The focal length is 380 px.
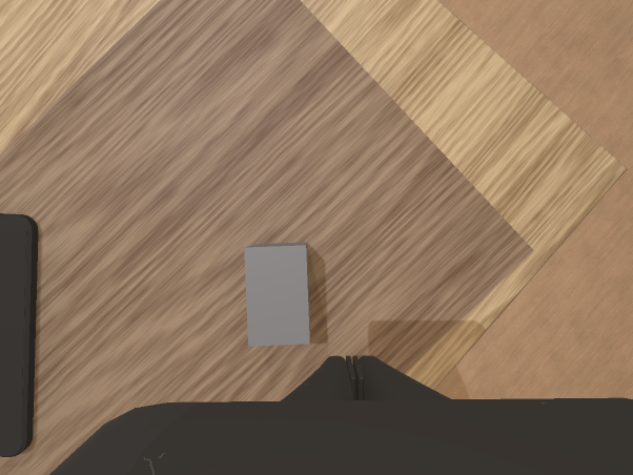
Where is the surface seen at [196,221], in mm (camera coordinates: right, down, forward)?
(-71, -10, 227)

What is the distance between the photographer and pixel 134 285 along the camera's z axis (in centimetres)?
22.7

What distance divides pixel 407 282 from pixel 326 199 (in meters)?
0.069

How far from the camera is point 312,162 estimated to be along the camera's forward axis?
0.227 meters

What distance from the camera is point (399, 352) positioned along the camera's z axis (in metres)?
0.230

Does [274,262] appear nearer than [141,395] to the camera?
Yes

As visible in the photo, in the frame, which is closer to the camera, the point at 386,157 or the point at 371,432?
the point at 371,432

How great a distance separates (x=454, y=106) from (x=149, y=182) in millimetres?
187

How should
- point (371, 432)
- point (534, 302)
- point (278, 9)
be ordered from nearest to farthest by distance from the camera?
point (371, 432) → point (278, 9) → point (534, 302)

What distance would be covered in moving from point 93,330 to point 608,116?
124.1 cm

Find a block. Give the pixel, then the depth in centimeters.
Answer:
[278, 294], 18.8 centimeters

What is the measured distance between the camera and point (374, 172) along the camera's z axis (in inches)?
8.94

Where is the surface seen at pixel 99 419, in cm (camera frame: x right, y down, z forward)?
(-13.0, 10.9, 22.9)

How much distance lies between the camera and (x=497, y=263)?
0.752ft

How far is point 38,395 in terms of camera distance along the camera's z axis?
8.99 inches

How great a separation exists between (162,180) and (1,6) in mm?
138

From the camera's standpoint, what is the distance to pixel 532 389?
101.6 cm

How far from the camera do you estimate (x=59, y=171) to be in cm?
22.5
